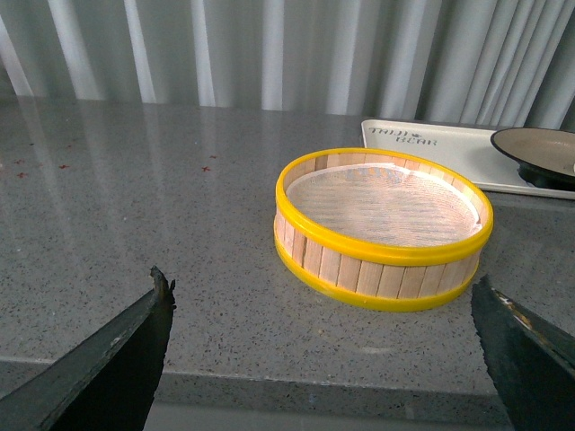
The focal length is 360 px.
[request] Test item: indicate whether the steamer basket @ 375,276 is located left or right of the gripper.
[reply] My answer: right.
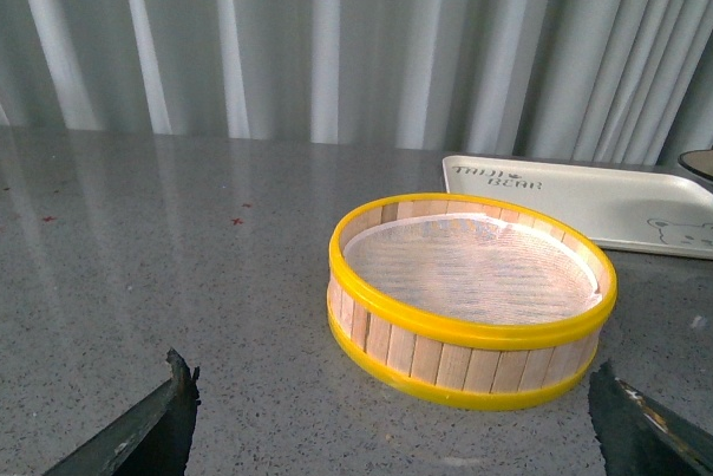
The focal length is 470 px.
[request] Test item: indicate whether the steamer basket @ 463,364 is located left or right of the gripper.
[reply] My answer: right.
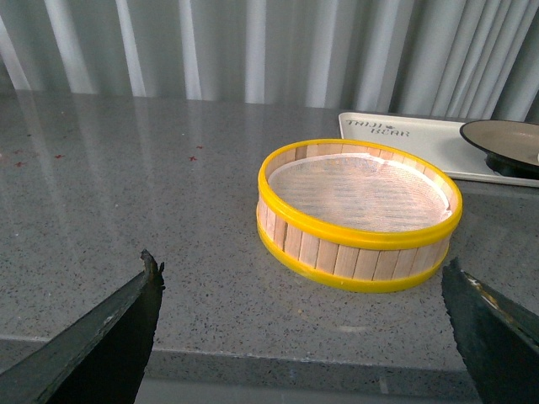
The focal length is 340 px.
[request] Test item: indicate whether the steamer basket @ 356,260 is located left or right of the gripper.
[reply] My answer: right.
